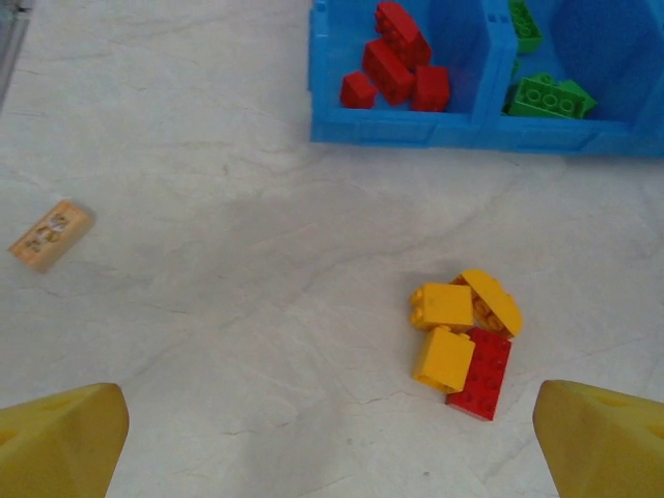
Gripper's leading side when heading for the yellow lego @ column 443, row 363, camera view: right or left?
Right.

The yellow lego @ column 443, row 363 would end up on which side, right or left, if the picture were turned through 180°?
Left.

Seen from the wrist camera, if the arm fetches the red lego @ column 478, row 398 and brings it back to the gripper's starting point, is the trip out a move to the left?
No.

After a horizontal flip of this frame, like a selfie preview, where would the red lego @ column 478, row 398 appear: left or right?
Left.

